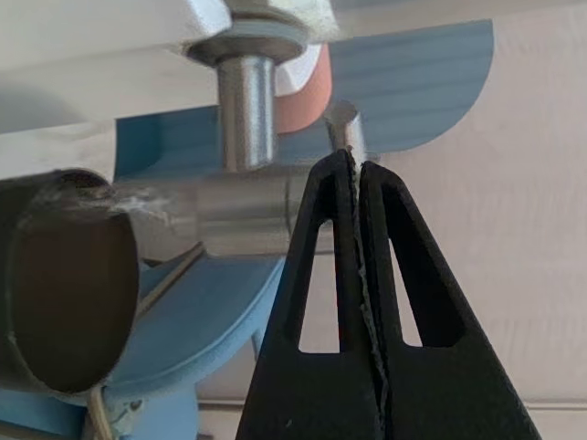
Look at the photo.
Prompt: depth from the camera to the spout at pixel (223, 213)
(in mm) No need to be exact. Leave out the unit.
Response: 175

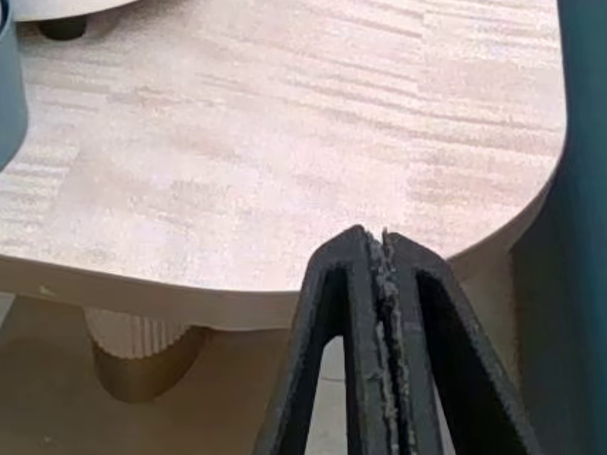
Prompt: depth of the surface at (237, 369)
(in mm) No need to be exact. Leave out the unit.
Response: 1135

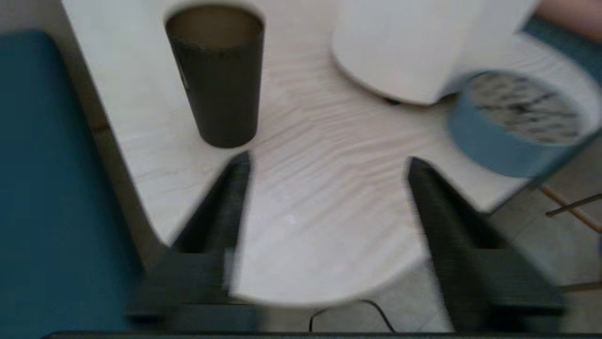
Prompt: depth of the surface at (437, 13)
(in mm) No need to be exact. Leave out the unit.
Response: 289

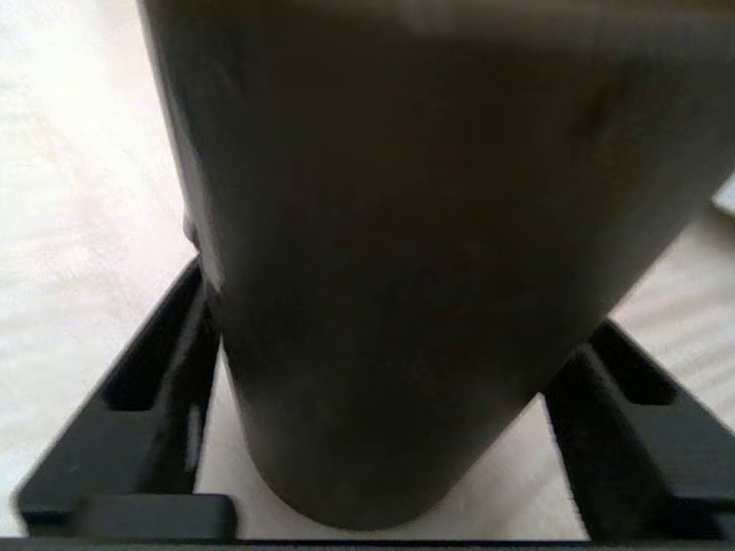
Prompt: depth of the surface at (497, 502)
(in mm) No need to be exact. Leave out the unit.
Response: 133

